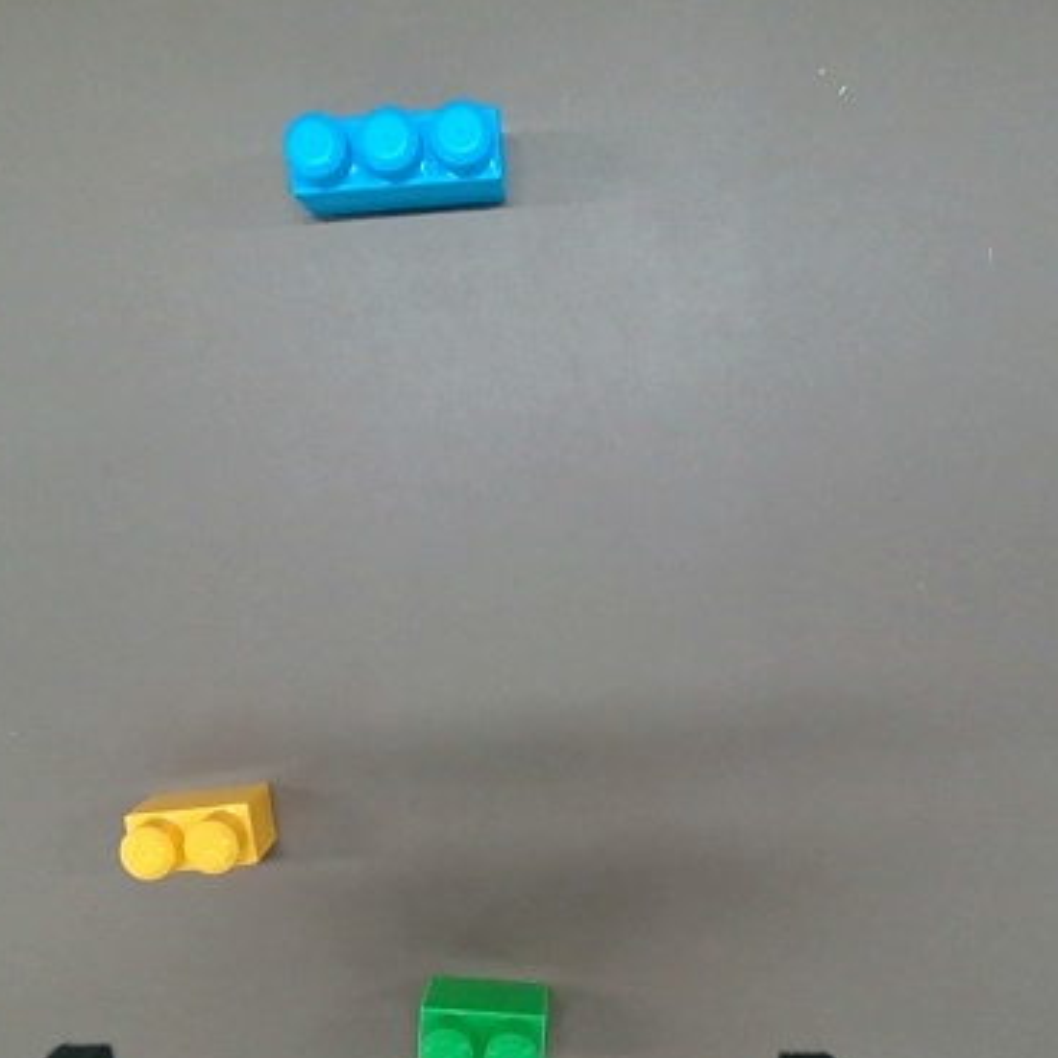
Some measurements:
Numbering the items starting from the image's left edge, which gets number 1, the green two-stud block seen at [477, 1021] or the yellow block seen at [197, 828]? the yellow block
If I tell someone standing where the camera is to look right of the yellow block seen at [197, 828] to find the blue three-stud brick seen at [381, 162], is that correct advice? yes
